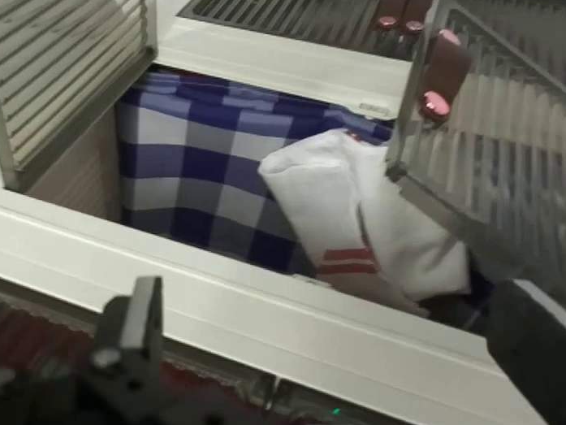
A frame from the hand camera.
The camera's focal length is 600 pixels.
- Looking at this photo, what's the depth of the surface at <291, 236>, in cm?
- Approx. 57.7 centimeters
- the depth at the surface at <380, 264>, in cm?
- Approx. 48.3 centimeters
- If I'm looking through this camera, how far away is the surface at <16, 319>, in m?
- Approx. 0.295 meters
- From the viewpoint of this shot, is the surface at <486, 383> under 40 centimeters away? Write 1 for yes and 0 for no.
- 1
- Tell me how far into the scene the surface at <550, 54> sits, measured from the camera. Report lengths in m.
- Approx. 0.544 meters
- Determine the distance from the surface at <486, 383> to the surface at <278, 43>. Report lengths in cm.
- Approx. 33.8 centimeters
